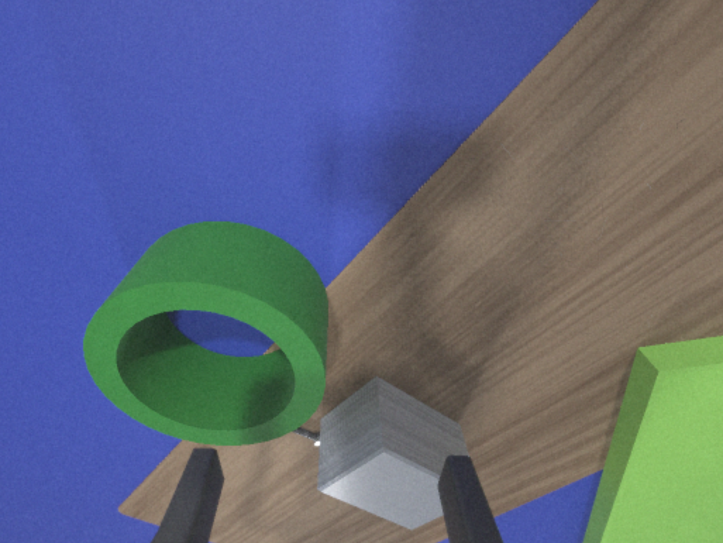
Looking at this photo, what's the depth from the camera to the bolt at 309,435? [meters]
0.256
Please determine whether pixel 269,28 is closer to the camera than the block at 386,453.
Yep
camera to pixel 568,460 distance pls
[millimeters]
291
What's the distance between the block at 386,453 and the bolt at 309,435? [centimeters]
8.1
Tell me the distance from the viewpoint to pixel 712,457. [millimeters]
287
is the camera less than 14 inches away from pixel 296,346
Yep
